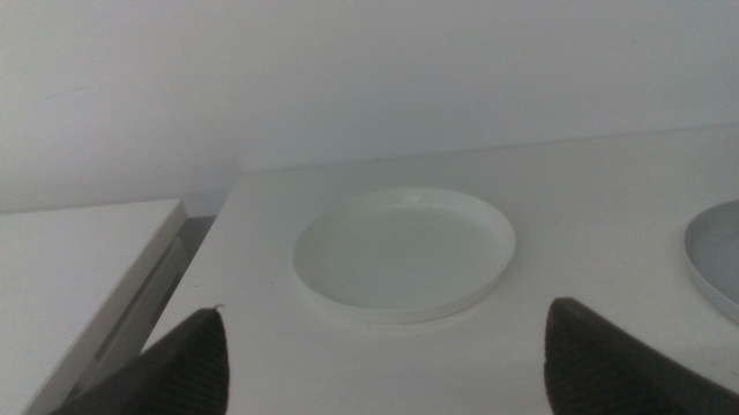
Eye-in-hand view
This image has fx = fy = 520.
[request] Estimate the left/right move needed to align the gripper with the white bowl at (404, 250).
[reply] right 1.1 in
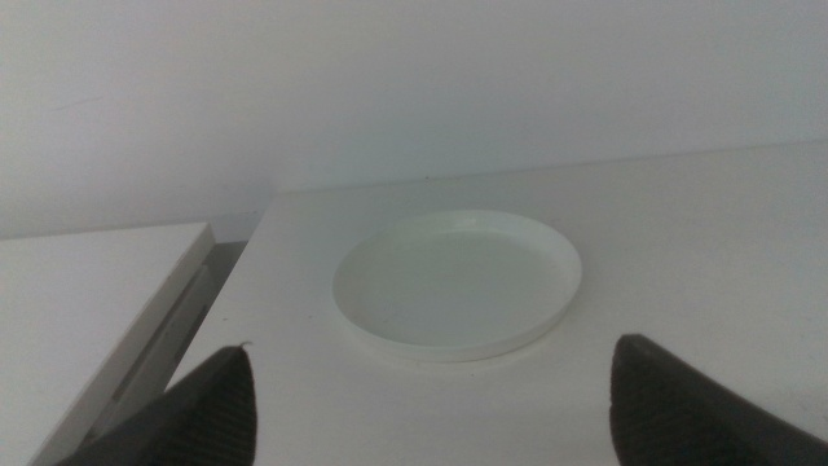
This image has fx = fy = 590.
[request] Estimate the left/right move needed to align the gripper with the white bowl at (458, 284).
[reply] right 1.2 in
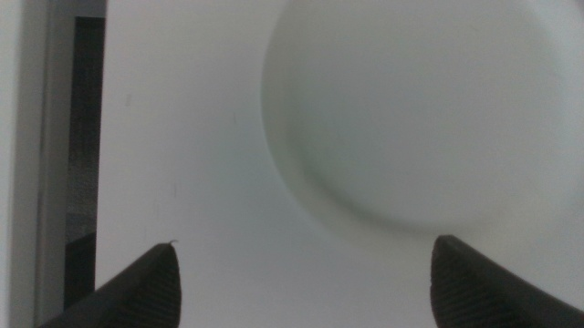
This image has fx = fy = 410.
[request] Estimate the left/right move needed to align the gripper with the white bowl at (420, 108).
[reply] right 2.8 in
